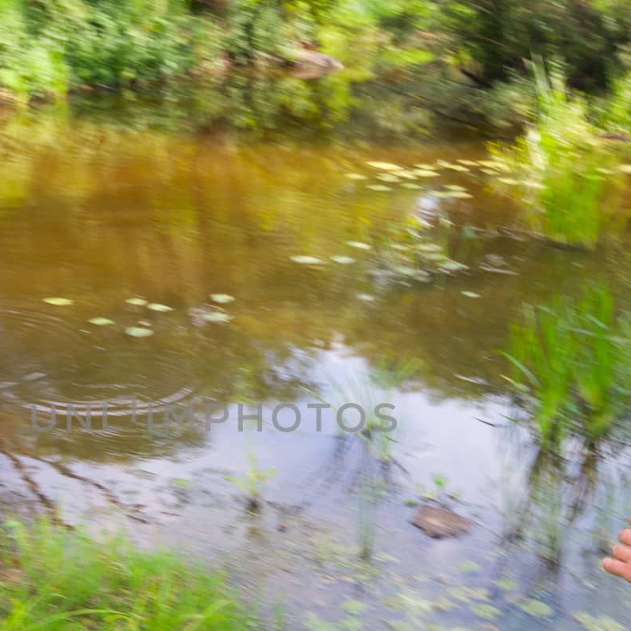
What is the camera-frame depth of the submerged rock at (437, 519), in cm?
365.0
